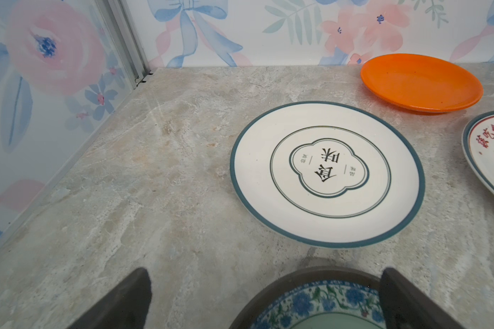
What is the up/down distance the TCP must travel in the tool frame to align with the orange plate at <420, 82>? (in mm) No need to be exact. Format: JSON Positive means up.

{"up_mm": 3}

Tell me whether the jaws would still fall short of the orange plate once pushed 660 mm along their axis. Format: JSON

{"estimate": false}

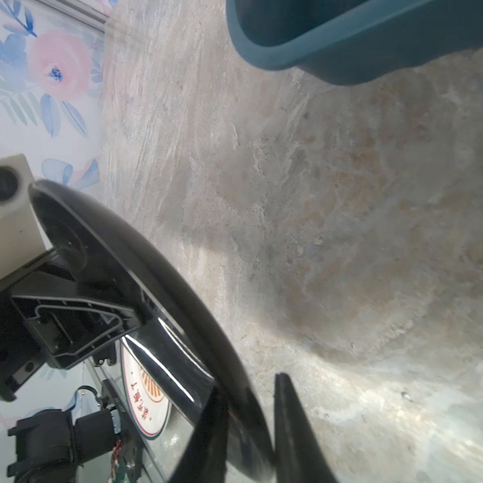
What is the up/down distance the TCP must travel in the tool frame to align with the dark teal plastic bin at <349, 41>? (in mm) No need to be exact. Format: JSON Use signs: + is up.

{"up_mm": 104}

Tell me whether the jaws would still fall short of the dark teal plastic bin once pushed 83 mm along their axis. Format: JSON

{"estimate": false}

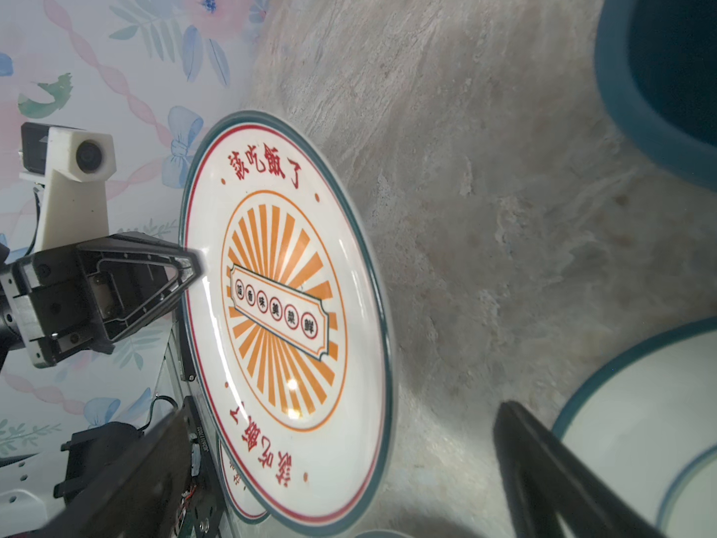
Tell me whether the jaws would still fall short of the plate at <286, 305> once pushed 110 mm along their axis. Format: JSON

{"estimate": false}

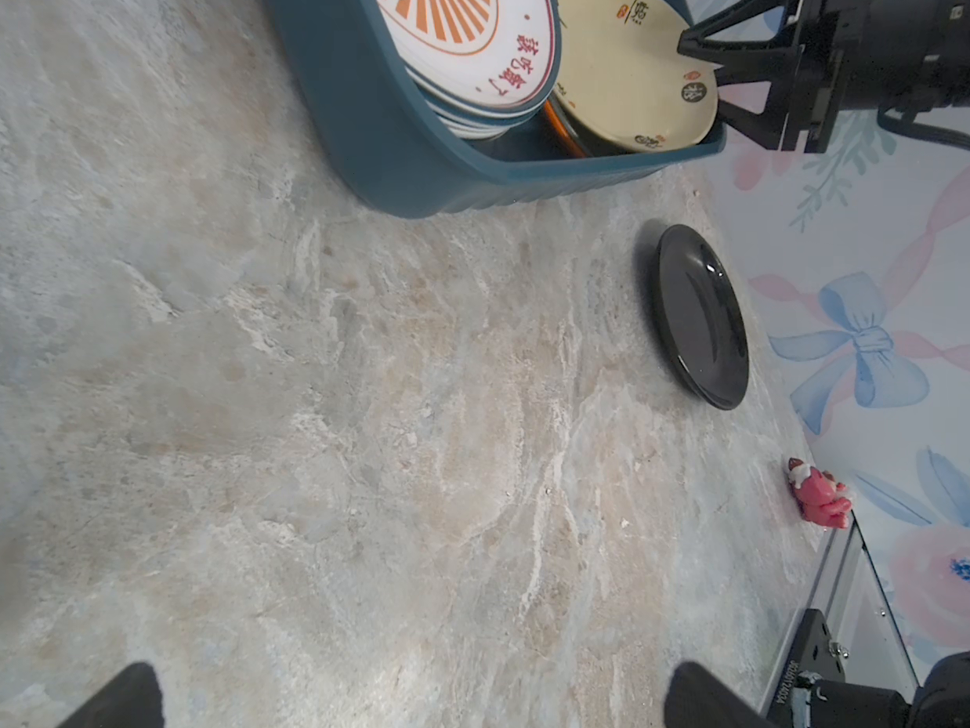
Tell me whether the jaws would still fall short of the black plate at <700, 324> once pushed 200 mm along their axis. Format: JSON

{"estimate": true}

